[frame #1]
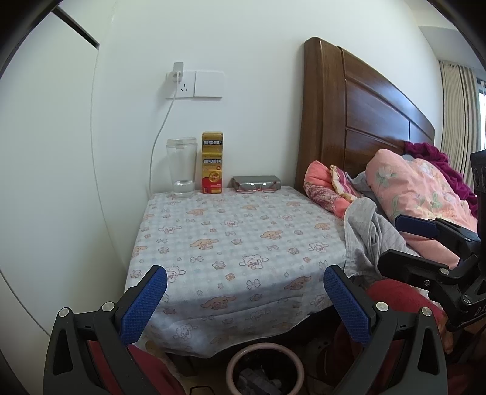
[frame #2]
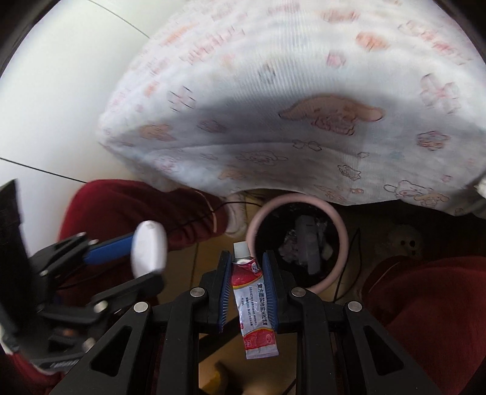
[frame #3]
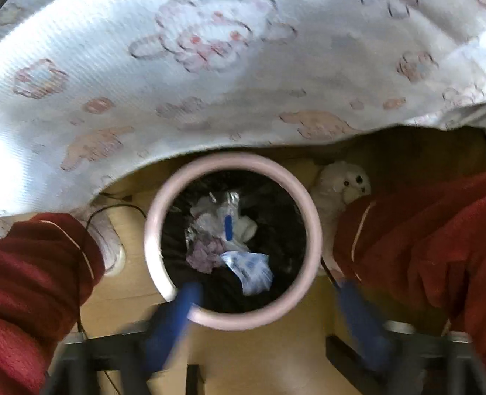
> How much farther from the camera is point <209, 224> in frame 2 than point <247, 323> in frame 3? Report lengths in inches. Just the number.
9.3
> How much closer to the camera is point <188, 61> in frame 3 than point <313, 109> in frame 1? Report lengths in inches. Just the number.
17.6
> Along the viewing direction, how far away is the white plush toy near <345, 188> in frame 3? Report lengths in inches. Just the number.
16.1
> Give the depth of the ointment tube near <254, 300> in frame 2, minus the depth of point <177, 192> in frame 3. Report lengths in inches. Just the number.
-4.8
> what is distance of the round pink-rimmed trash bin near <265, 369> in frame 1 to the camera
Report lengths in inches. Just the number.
16.3
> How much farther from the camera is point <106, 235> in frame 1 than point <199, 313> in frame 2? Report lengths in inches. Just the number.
16.3
